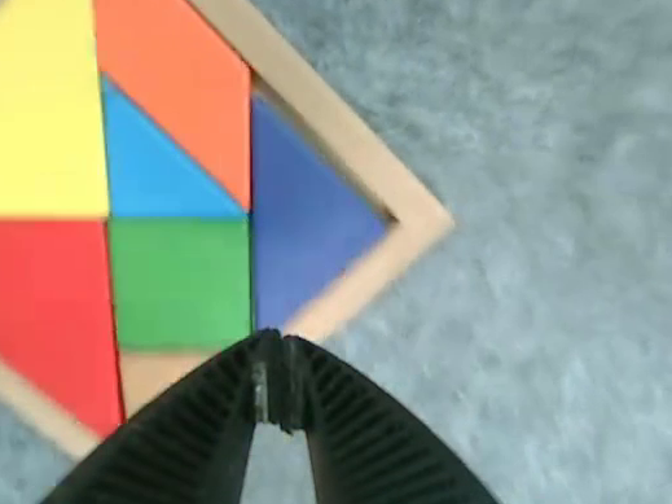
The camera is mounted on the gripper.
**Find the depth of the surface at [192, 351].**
155 millimetres

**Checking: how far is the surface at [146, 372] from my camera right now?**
157 millimetres

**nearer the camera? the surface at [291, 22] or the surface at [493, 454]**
The surface at [291, 22]

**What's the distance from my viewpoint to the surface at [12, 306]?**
149 millimetres

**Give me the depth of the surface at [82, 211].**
143 millimetres

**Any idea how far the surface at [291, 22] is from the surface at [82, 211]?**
70 millimetres

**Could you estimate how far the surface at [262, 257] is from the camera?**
152 millimetres

